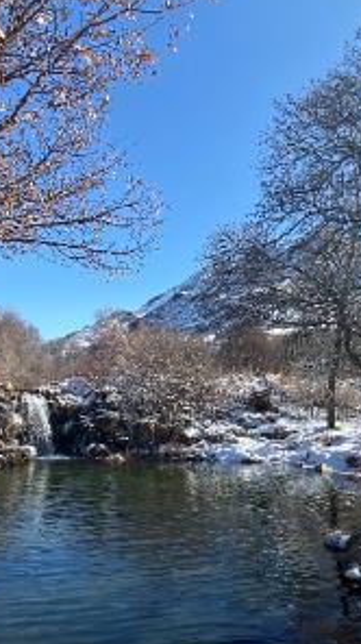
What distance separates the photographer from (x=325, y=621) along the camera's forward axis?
29.8 ft

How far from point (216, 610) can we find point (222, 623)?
0.55m

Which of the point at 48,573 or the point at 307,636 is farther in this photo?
the point at 48,573

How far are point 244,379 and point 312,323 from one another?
29.9m

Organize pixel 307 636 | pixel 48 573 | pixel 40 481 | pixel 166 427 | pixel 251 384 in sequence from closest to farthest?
pixel 307 636 → pixel 48 573 → pixel 40 481 → pixel 166 427 → pixel 251 384

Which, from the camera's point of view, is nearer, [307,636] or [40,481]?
[307,636]

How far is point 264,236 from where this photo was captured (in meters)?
14.5

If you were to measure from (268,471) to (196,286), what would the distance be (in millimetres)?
12065

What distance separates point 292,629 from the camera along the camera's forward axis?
877cm

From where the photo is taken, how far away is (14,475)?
23.7m

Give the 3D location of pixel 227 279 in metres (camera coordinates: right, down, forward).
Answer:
(1.02, -0.88, 14.56)

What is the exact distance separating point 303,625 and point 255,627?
0.68 metres

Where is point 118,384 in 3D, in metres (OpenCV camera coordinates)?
(-3.59, 3.73, 39.34)

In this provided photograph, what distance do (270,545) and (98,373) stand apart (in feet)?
100

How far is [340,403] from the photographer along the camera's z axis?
38727mm

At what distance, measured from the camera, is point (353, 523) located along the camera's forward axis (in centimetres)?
1539

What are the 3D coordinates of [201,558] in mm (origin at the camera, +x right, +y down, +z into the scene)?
(399, 4517, 12520)

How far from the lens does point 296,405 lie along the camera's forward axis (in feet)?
135

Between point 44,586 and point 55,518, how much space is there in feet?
18.2

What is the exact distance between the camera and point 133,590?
10.3 m

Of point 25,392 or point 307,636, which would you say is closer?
point 307,636

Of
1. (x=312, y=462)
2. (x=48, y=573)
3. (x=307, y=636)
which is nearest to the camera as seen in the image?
(x=307, y=636)

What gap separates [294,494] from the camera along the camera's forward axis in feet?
64.5
